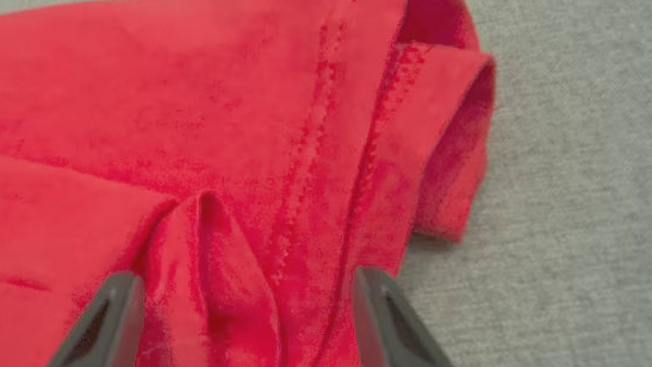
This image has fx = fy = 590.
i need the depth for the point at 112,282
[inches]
3.8

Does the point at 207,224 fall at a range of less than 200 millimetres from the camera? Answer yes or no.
Yes.

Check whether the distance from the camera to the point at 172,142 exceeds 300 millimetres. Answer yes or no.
No.

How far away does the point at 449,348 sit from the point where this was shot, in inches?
4.6

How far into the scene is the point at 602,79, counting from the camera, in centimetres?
16.6

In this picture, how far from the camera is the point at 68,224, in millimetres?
115

